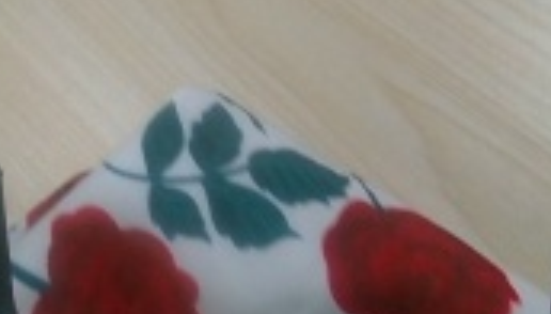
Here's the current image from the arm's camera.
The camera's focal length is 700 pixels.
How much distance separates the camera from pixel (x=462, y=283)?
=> 12.2cm.
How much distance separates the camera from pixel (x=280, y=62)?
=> 19.8cm.
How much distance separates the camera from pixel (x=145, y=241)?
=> 13.0cm.
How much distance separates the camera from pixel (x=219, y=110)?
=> 13.8cm.
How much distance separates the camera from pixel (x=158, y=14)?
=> 20.5cm.
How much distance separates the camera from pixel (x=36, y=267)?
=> 11.1cm.
